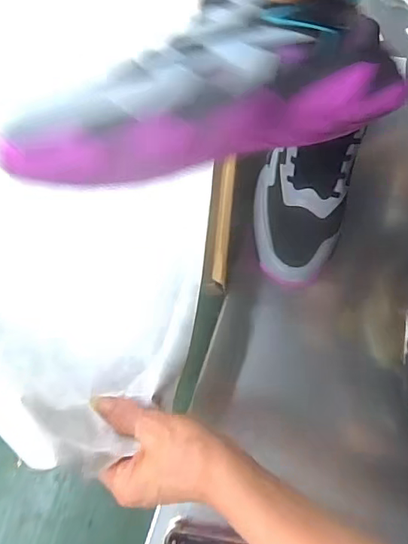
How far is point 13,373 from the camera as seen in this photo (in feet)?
1.33

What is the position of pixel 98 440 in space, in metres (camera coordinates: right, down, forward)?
(-0.074, 0.109, 0.408)

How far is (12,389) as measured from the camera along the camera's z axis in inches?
15.65

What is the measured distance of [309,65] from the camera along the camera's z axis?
0.25 metres

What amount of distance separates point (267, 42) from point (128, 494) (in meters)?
0.32

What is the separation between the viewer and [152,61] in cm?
24.9

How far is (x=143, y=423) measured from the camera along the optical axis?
392mm

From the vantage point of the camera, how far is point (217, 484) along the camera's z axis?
365 millimetres

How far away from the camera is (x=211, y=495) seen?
1.193 ft

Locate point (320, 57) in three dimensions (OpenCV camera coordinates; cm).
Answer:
(7.4, -13.8, 24.9)

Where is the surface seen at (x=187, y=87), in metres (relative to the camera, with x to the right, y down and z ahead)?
(-0.008, -0.105, 0.230)

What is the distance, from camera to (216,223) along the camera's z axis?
43.7 cm

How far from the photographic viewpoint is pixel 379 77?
0.831 ft
